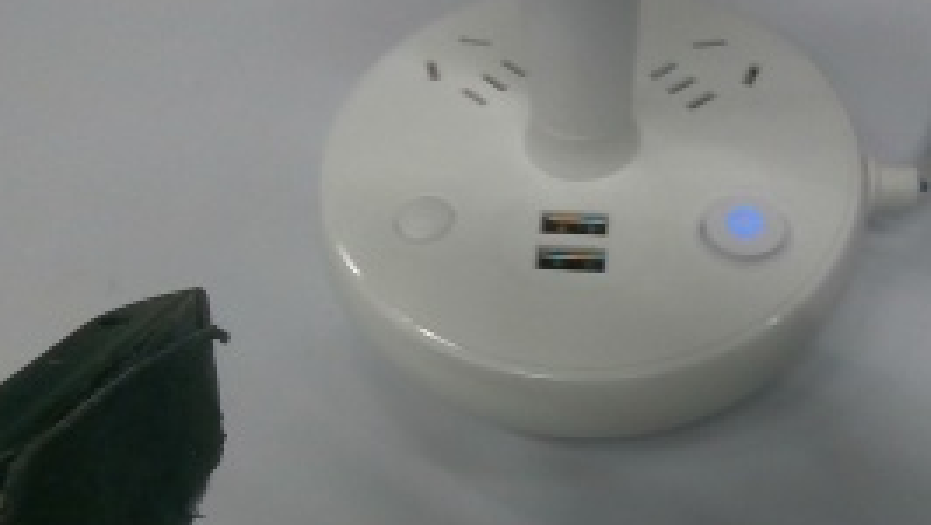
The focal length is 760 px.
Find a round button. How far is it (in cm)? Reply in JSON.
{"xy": [743, 229], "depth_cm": 14.6}
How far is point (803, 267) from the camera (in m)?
0.142
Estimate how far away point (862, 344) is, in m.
0.165
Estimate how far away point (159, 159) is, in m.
0.214
